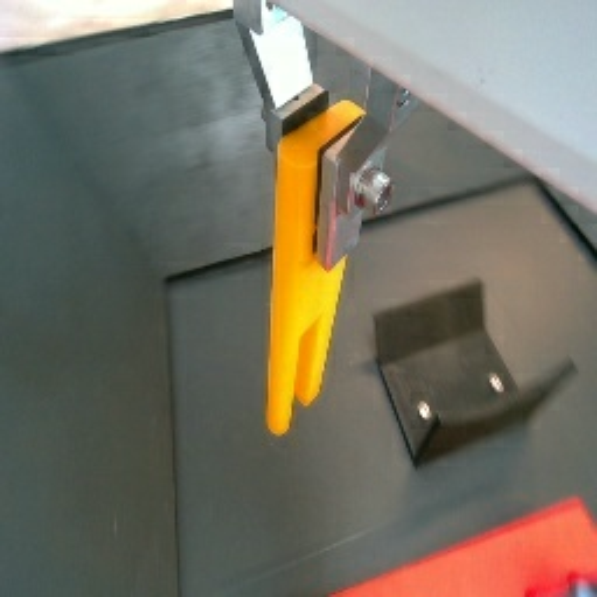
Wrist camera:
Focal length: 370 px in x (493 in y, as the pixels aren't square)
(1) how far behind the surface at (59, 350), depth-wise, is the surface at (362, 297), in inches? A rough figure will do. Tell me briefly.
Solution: 5 in farther.
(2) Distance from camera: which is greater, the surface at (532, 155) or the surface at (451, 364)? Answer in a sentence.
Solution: The surface at (451, 364) sits farther back.
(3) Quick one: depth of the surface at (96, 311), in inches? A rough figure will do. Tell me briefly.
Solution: Close to 13 in.
